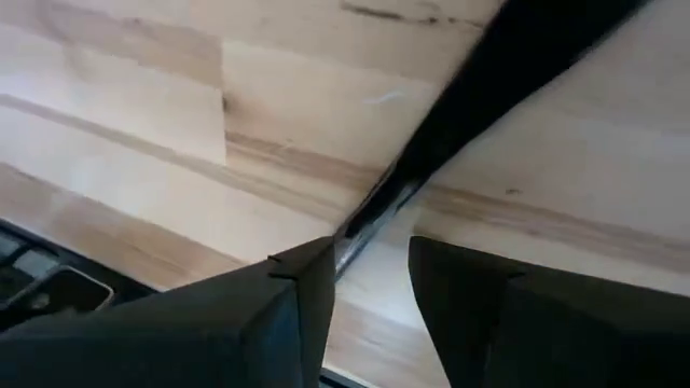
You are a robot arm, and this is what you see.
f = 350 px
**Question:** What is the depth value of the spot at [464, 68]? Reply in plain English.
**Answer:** It's 86 mm away.

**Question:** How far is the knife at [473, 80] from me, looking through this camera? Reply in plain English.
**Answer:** 86 mm, roughly.

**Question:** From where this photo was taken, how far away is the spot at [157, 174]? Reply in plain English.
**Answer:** Its depth is about 149 mm.

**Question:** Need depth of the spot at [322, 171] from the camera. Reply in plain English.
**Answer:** I'd say 117 mm.

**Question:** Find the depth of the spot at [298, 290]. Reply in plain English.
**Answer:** I'd say 66 mm.

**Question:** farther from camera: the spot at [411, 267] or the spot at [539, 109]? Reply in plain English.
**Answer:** The spot at [411, 267].

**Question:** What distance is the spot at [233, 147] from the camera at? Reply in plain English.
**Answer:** Close to 126 mm.

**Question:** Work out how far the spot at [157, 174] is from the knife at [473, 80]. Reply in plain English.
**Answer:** Estimated: 130 mm.

